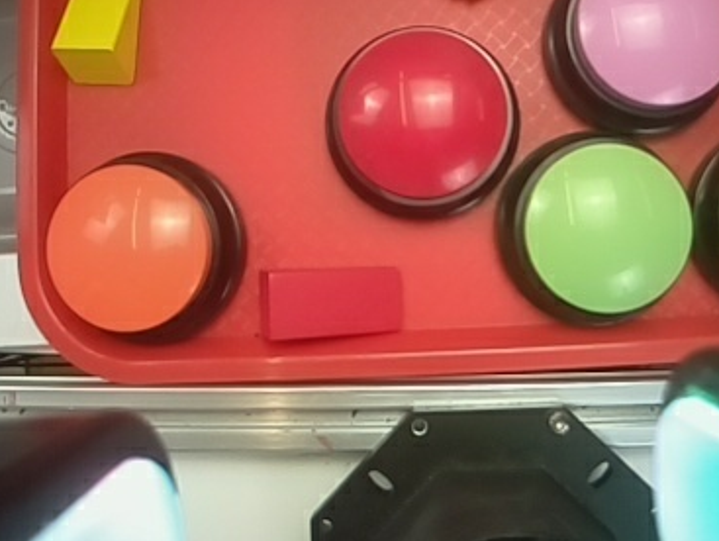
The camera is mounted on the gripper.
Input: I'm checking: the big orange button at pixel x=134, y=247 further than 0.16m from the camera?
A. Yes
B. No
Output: A
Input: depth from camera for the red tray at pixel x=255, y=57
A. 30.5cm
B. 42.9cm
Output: A
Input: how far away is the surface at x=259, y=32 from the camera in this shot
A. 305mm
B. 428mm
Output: A
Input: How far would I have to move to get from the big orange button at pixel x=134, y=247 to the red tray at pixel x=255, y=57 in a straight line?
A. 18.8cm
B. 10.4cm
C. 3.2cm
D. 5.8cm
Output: B
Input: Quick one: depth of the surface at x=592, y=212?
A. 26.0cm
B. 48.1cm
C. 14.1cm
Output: A
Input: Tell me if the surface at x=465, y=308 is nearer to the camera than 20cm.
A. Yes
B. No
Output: B
